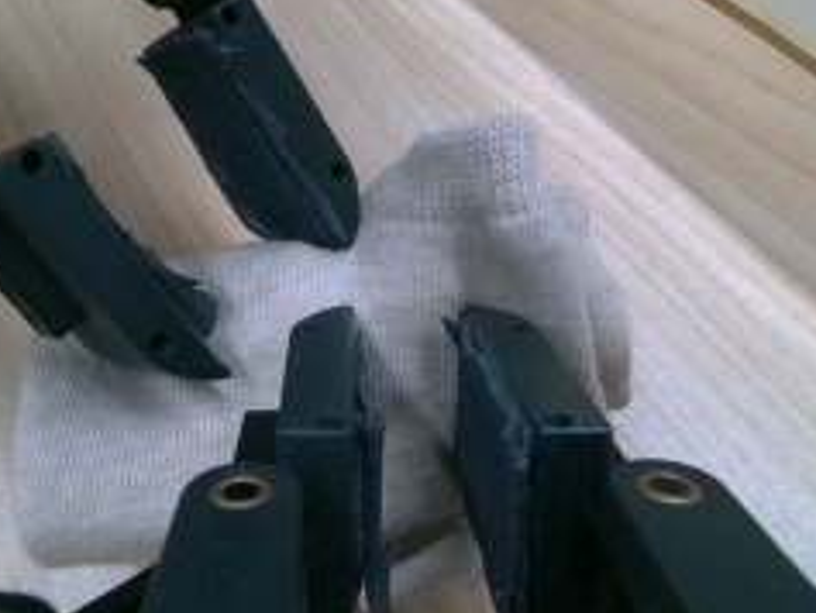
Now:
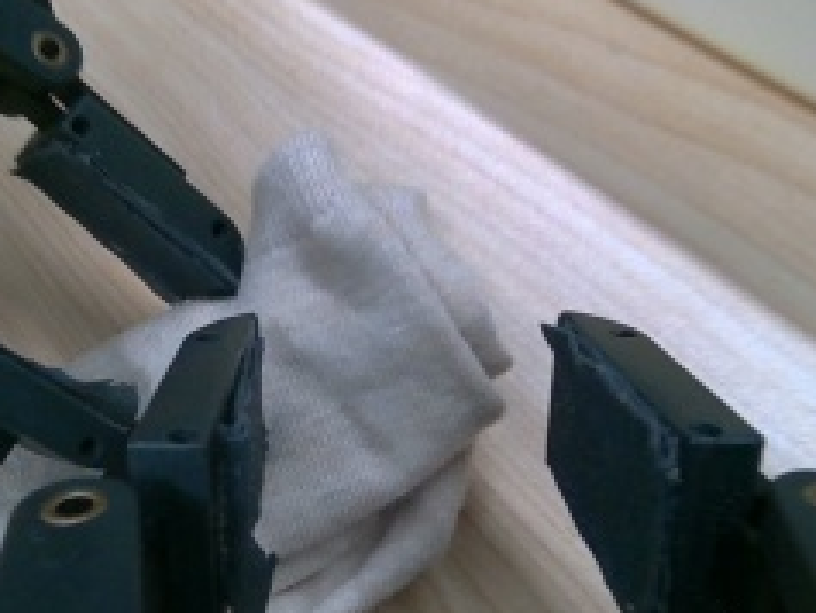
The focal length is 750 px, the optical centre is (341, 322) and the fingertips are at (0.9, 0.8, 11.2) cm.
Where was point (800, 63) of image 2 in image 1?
out of view
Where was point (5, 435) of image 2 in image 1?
[75, 306]
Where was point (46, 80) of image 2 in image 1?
out of view
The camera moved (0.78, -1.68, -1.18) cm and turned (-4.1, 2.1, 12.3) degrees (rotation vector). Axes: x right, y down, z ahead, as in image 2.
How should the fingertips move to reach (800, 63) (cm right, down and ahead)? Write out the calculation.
In image 1: out of view, so can't triangulate
Depth by eye ~ 14.4 cm
Right of the camera = (x - centre x) * depth / focal length = (800 - 341) * 14.4 / 750 = 8.8 cm
Down from the camera = (y - centre y) * depth / focal length = (63 - 322) * 14.4 / 750 = -5.0 cm
Offset = (right, down, depth) - fingertips = (8.8, -5.0, 14.4) - (0.9, 0.8, 11.2) = (7.9, -5.8, 3.2) cm
Would closing now pinch that exact spot? no
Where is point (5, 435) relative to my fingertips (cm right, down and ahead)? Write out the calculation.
In image 1: (75, 306)
Lens distortion: small
Corrected for the turn = (75, 306) rotated by (4.1, -2.1, -12.3) degrees = (40, 313)
Shift in y = 313 - 435 = -122 px
Pixels from centre = 313 - 322 = -9 px
Depth = (focal length * move down - pixels from centre * move ahead) / shift = (750 * (-1.68) - (-9) * (-1.18)) / (-122) = (-1260 - 10.62) / (-122) = -1270.62 / (-122) = 10.4 cm
Right of the camera = (x - centre x) * depth / focal length = (5 - 341) * 10.4 / 750 = -4.7 cm
Down from the camera = (y - centre y) * depth / focal length = (435 - 322) * 10.4 / 750 = 1.6 cm
Offset = (right, down, depth) - fingertips = (-4.7, 1.6, 10.4) - (0.9, 0.8, 11.2) = (-5.6, 0.8, -0.8) cm
Would closing now pinch that exact spot? no
